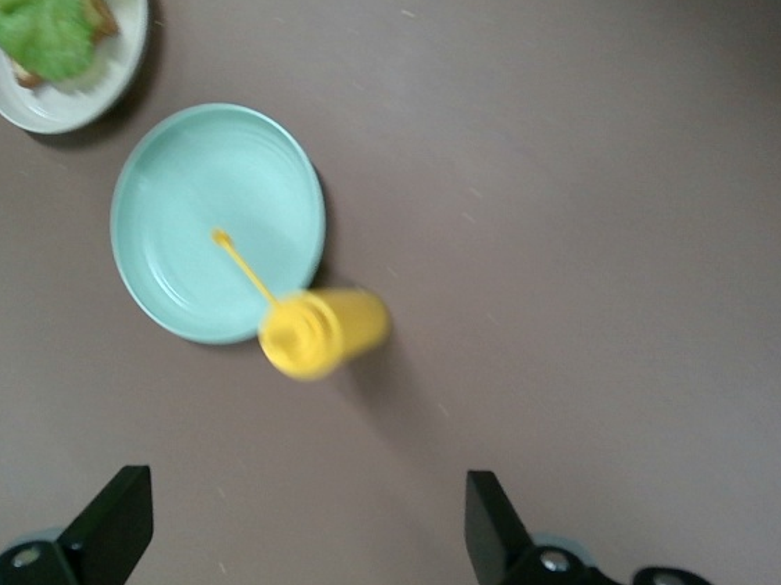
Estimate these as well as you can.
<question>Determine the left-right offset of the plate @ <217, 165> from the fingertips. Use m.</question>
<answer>left by 0.101</answer>
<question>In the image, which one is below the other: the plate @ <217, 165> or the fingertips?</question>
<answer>the fingertips</answer>
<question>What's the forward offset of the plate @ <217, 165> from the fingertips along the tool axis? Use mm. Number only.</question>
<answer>323</answer>
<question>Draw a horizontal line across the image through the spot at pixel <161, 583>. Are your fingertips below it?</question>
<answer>no</answer>
